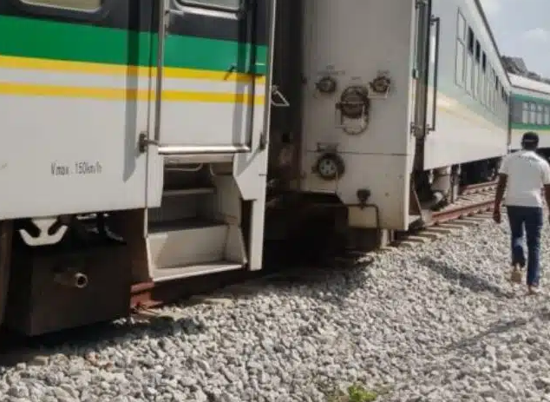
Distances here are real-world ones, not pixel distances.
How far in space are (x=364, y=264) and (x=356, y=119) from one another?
185 centimetres

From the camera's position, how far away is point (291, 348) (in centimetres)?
573

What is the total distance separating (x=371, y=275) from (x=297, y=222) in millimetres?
1156

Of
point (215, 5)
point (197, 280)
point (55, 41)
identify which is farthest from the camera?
point (197, 280)

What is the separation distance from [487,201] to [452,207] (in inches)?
84.2

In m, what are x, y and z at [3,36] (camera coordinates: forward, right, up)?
(4.28, -1.39, 0.84)

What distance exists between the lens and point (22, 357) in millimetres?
5093

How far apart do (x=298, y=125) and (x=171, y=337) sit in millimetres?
2659

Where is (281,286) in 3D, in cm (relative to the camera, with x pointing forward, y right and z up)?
(744, 5, -73)

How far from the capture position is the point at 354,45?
24.2ft

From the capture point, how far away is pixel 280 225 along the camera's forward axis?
8587 mm

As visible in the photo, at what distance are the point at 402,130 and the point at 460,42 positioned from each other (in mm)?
4891

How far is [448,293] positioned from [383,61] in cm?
225

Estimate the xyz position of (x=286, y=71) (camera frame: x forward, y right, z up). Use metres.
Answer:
(7.58, 0.10, 1.15)

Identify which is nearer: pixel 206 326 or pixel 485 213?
pixel 206 326

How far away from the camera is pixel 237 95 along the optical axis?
574 centimetres

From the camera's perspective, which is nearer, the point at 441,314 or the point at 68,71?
the point at 68,71

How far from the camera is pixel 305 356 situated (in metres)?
5.68

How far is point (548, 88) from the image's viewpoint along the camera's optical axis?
1230 inches

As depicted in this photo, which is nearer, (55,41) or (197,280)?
(55,41)

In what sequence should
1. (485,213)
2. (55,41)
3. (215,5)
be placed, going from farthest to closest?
(485,213) > (215,5) > (55,41)

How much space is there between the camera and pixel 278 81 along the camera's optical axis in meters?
7.50

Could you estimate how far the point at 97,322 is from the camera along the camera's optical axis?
5722 millimetres
